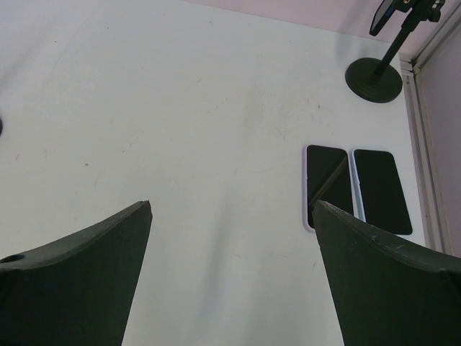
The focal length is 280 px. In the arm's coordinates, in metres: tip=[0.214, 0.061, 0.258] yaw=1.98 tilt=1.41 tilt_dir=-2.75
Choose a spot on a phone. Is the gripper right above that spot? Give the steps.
Phone: pixel (382, 203)
Where the gripper would land: (220, 283)
Gap right in the picture ≈ 0.242 m
Gap up in the picture ≈ 0.114 m
Picture right, in the arm's axes = (cos(yaw), sin(yaw)) = (cos(1.98), sin(1.98)) = (-0.398, 0.917)
Picture up, in the arm's axes = (-sin(yaw), cos(yaw)) = (-0.917, -0.398)
Move = gap right × picture right + gap up × picture up = 0.242 × (-0.398, 0.917) + 0.114 × (-0.917, -0.398) = (-0.201, 0.177) m
New position = tip + move = (0.214, 0.061) + (-0.201, 0.177) = (0.013, 0.238) m
Distance to move = √((-0.201)² + 0.177²) = 0.268 m
Lined up (within 0.02 m)? 0.268 ≥ 0.02, so no
